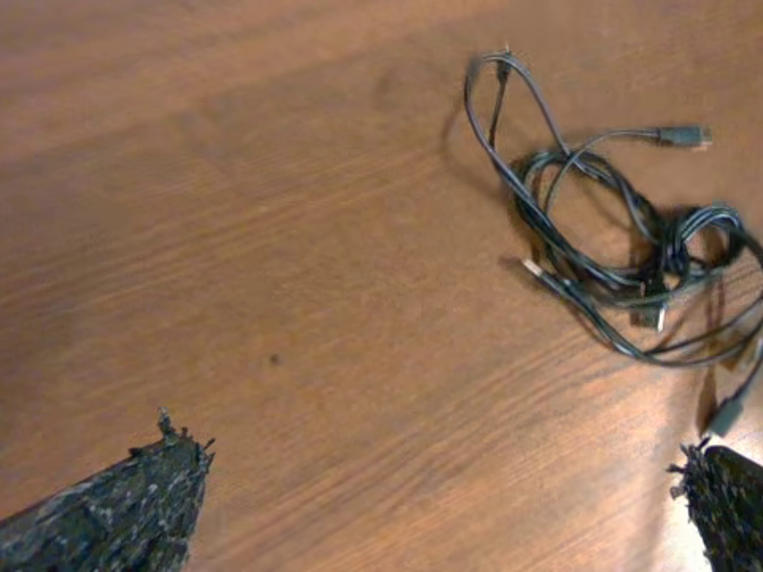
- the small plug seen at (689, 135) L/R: Right
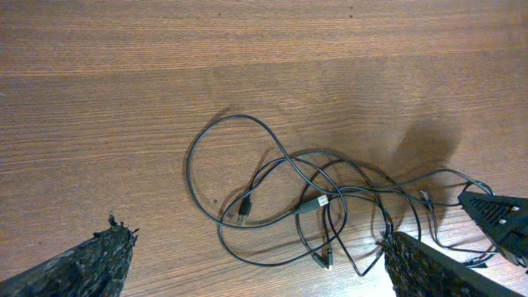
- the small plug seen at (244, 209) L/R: Left
